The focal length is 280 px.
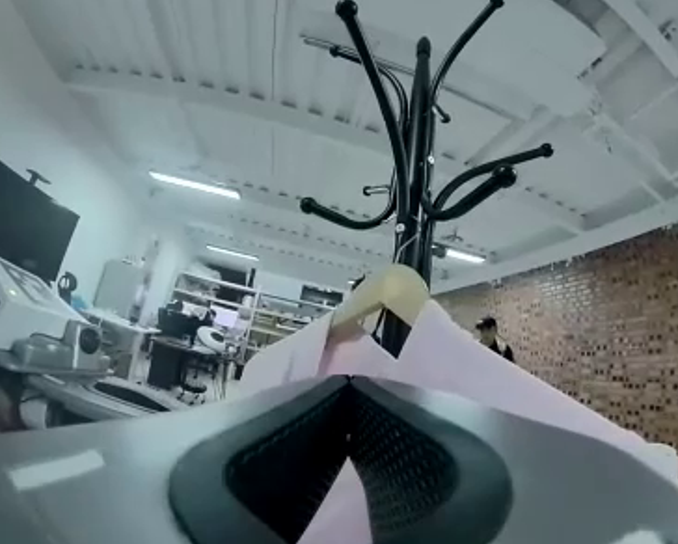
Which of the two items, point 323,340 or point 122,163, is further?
point 122,163

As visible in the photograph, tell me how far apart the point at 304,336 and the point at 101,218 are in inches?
178.62

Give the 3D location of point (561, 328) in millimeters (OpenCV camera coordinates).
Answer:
(2540, 708, 2698)

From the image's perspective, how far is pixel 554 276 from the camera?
295.0 centimetres

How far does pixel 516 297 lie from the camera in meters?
3.52

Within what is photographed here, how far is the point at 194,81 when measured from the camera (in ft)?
6.39

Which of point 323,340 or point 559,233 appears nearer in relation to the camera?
point 323,340

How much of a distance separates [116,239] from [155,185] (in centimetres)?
106.4

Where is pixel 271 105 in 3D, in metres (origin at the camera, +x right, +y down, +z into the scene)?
(-0.581, -1.374, 2.076)

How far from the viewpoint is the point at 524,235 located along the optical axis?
132.37 inches

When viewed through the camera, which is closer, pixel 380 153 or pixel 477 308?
pixel 380 153

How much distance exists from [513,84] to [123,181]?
4.85 metres

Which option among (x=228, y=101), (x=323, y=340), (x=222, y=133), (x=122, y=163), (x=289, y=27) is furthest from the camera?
(x=122, y=163)

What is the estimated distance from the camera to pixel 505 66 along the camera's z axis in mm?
1046

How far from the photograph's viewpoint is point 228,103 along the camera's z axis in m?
2.01

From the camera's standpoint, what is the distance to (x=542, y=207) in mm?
2495

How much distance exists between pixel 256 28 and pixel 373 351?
2107mm

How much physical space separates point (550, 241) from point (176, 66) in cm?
451.0

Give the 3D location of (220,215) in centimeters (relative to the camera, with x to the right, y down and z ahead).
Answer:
(-199.2, -92.8, 448.0)

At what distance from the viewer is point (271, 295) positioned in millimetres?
4733

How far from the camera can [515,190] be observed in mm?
2434

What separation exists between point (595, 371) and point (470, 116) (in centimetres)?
273.5

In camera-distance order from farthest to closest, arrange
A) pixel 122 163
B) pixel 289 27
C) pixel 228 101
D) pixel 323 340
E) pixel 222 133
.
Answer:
pixel 122 163
pixel 222 133
pixel 228 101
pixel 289 27
pixel 323 340
